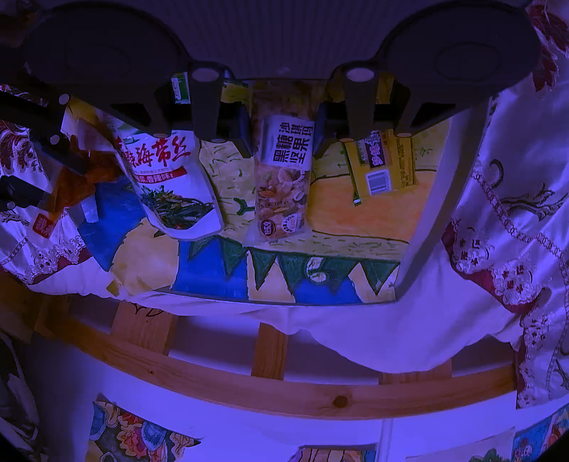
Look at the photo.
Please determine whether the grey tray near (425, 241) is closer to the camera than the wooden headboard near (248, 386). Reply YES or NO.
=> YES
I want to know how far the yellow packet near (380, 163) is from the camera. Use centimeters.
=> 17.7cm
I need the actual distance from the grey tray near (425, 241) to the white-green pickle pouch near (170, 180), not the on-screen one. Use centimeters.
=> 22.8cm
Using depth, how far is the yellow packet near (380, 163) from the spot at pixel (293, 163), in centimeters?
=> 6.7cm
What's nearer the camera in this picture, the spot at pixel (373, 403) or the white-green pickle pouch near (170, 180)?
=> the white-green pickle pouch near (170, 180)
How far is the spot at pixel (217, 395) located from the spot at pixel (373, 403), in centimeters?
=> 22.1cm
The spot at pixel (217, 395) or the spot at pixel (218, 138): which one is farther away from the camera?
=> the spot at pixel (217, 395)
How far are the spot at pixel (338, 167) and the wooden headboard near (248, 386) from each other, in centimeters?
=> 31.4cm
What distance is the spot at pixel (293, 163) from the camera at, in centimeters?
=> 15.4cm
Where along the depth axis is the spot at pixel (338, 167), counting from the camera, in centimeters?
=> 19.6cm
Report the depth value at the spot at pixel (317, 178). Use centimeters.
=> 20.5cm
